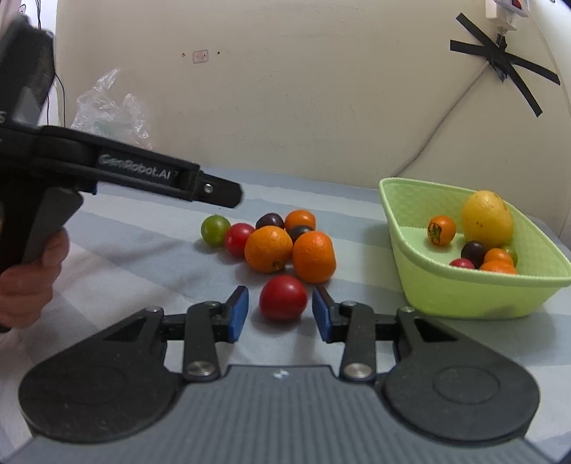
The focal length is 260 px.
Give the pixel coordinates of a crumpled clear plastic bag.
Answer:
[111,114]

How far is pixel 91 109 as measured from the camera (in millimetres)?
419

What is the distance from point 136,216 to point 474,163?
491mm

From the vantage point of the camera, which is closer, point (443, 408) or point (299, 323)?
point (443, 408)

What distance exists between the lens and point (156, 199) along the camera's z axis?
33.8 centimetres

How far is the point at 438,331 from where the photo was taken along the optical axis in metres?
0.07

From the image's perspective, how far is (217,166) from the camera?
18.77 inches

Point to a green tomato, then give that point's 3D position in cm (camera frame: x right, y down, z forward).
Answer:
[215,230], at (-5.5, 0.1, 22.7)

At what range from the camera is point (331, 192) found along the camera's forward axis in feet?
1.22

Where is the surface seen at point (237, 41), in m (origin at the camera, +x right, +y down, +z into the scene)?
(-0.067, -0.306, 0.353)

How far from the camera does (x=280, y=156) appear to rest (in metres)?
0.43

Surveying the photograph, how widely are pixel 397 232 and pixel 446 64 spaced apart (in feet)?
1.04

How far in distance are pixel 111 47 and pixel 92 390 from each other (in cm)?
67.2

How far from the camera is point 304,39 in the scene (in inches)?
12.80

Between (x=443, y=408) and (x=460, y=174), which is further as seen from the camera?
(x=460, y=174)

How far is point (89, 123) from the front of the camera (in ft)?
1.40

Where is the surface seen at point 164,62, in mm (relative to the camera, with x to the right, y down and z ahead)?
(-218, -318, 401)

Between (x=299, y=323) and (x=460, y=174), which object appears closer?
(x=299, y=323)

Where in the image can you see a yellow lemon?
(487, 220)

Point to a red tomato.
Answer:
(283, 297)

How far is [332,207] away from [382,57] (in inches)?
9.34

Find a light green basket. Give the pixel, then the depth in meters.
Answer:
(464, 293), 0.128 meters

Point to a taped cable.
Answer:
(500, 61)
